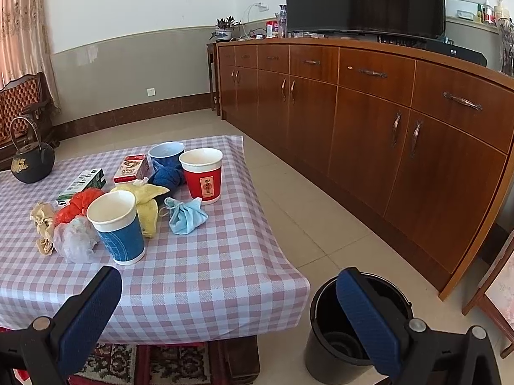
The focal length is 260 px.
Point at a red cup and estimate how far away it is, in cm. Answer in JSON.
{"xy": [200, 165], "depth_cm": 40.1}
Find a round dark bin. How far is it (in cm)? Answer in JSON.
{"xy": [336, 358], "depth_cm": 39.5}
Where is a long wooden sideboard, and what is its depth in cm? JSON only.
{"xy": [413, 138], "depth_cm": 70.2}
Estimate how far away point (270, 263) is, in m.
0.338
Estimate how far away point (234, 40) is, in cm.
223.6
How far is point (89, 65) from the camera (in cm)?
222.4
